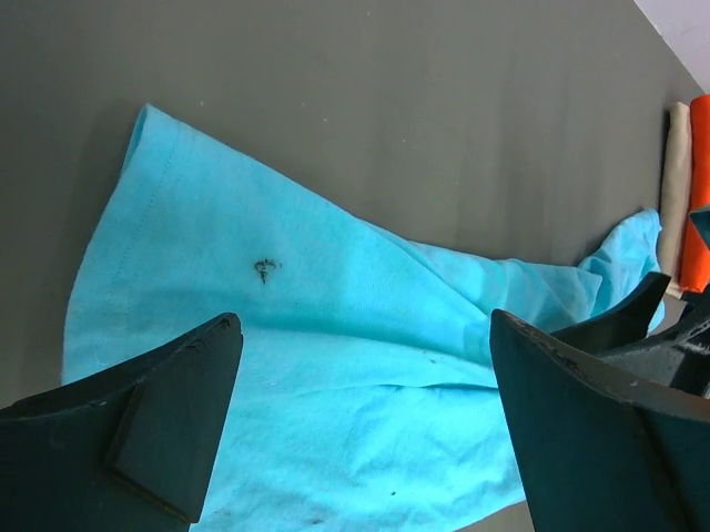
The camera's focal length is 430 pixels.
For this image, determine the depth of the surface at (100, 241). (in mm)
157 mm
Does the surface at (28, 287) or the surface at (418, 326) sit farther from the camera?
the surface at (418, 326)
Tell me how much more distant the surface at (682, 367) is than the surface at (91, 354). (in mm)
83 mm
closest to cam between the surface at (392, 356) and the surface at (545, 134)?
the surface at (392, 356)
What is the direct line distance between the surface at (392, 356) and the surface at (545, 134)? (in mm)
250 mm
